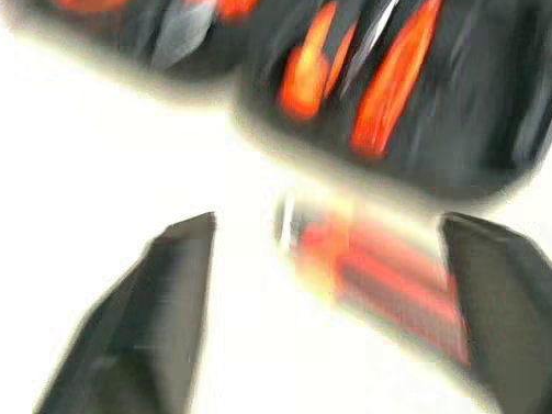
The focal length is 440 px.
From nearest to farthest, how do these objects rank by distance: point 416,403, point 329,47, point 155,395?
1. point 155,395
2. point 416,403
3. point 329,47

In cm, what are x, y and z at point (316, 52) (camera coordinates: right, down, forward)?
(1.7, -6.6, 18.3)

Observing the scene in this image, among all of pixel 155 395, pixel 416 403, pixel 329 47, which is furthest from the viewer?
pixel 329 47

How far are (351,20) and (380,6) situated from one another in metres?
0.015

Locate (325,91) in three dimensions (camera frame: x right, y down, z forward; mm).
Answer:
(20, -48, 180)

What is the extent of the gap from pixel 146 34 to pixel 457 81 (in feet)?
0.441

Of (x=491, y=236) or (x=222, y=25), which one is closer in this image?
(x=491, y=236)

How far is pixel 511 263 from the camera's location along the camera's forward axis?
7.4 cm

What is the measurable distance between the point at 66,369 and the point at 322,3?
175 mm

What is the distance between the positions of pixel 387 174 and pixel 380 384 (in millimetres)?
80

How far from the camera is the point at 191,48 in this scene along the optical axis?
0.608 ft

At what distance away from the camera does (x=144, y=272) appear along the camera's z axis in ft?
0.244

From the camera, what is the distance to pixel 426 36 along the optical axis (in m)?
0.186

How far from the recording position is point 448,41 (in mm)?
187

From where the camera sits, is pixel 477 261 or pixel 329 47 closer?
pixel 477 261

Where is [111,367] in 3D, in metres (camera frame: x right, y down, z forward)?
(-0.023, 0.023, 0.063)

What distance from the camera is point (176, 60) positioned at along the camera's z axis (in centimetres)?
18.5

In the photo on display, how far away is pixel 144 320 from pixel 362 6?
17.1 cm

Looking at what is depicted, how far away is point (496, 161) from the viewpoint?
6.93 inches

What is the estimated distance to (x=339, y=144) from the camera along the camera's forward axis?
0.176m

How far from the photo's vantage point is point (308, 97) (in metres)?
0.180

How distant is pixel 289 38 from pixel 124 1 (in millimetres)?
74
